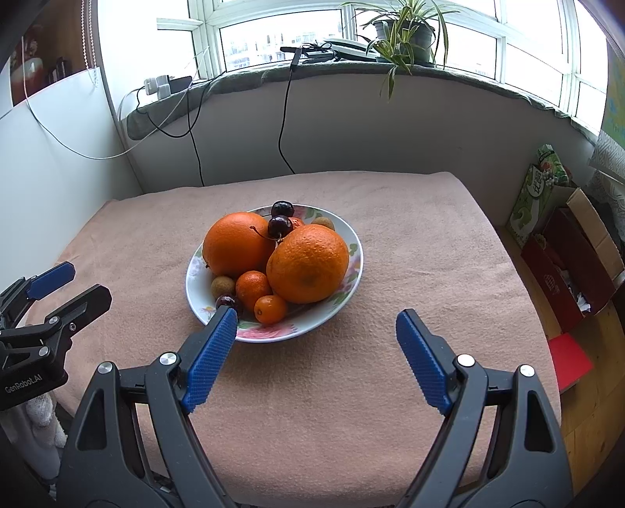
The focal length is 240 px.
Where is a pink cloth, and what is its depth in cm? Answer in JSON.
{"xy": [324, 417], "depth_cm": 14.8}
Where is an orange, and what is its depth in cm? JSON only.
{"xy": [307, 267], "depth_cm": 17.8}
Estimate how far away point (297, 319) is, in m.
0.192
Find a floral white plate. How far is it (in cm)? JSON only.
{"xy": [302, 318], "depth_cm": 19.1}
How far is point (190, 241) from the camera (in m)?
0.313
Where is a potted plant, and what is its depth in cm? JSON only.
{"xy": [395, 48], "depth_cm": 28.8}
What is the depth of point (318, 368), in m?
0.178
